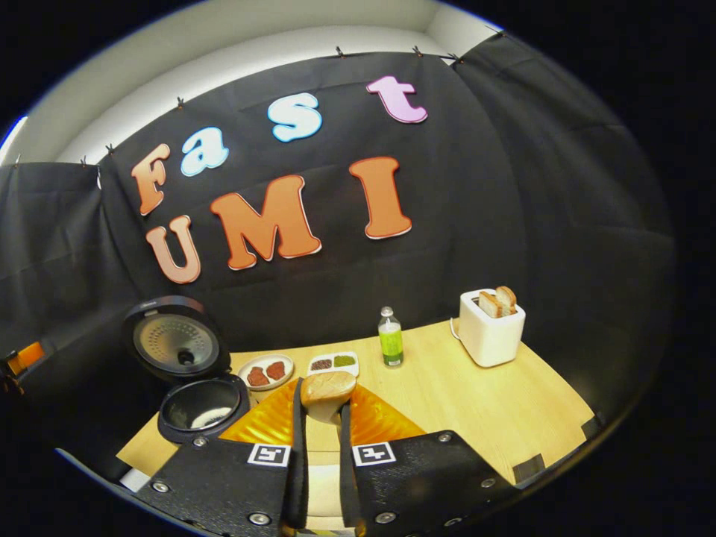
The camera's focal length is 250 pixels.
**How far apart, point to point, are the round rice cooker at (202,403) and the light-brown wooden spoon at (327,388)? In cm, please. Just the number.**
54.5

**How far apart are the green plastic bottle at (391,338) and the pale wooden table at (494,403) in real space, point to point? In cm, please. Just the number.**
34.1

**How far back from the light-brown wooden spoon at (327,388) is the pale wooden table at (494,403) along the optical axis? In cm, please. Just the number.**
27.0

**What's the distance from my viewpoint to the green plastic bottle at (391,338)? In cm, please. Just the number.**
60.7

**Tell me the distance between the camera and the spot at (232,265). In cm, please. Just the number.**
81.6

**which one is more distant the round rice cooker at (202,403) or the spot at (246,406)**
round rice cooker at (202,403)

